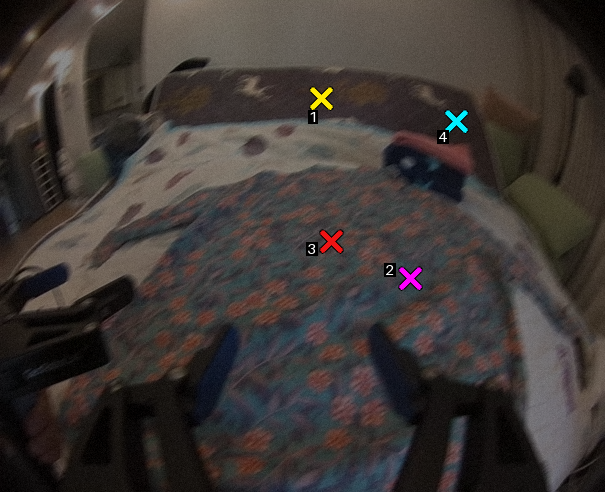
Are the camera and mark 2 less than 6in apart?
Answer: no
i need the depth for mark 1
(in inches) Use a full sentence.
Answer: The z-distance from the camera to mark 1 is 35.6in.
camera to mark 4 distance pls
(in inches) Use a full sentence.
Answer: The picture puts mark 4 at a depth of 31.7in.
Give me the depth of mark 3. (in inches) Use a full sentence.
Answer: The picture puts mark 3 at a depth of 10.0in.
